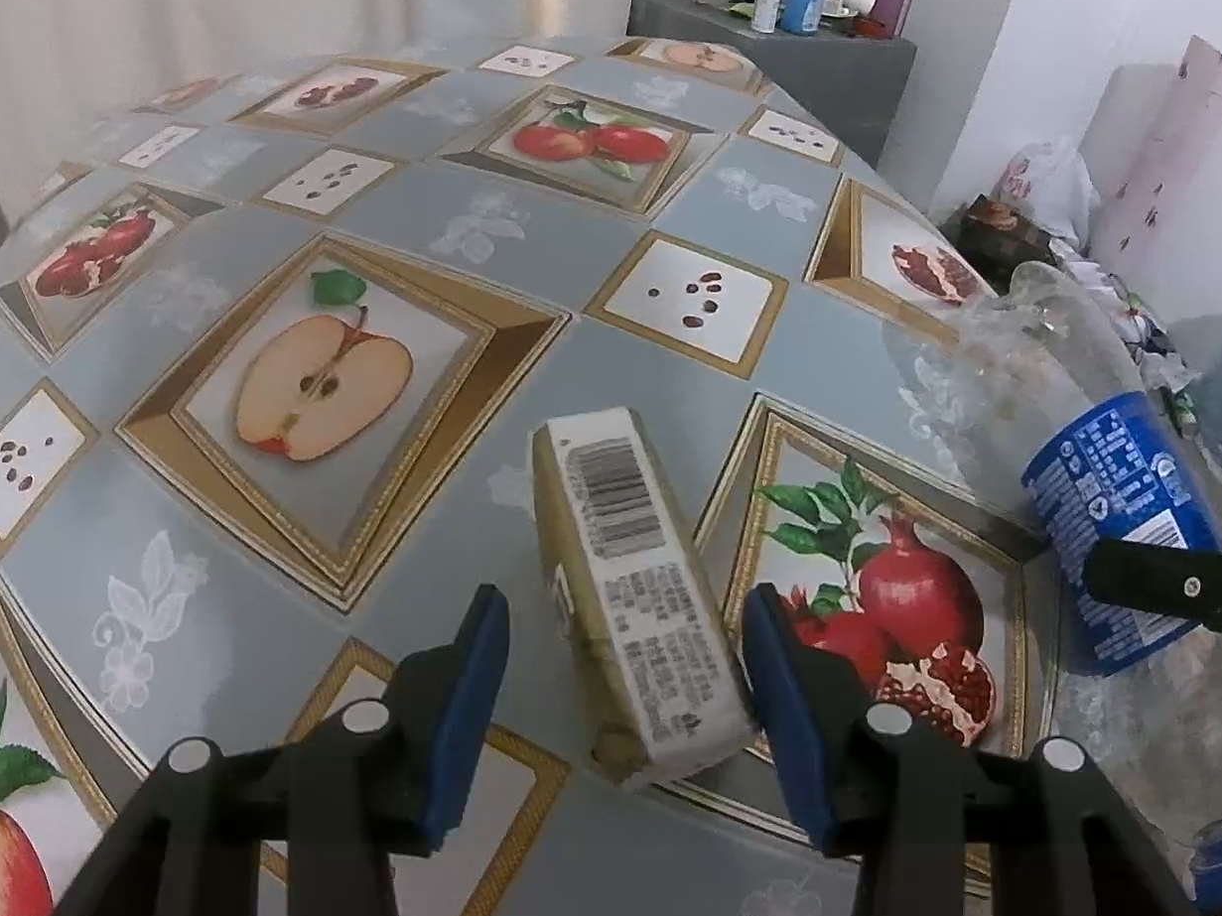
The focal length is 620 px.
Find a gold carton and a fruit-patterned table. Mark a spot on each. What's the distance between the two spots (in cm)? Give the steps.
Gold carton: pixel (633, 597), depth ≈ 11.1 cm
Fruit-patterned table: pixel (440, 265), depth ≈ 24.0 cm
Difference across the image ≈ 13.1 cm
Depth difference = 24.0 - 11.1 = 12.9 cm
Distance = sqrt(difference across the image^2 + depth difference^2) = sqrt(13.1^2 + 12.9^2) = 18.4 cm
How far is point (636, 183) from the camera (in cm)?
29.2
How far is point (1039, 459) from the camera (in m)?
0.18
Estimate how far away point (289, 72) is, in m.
0.39
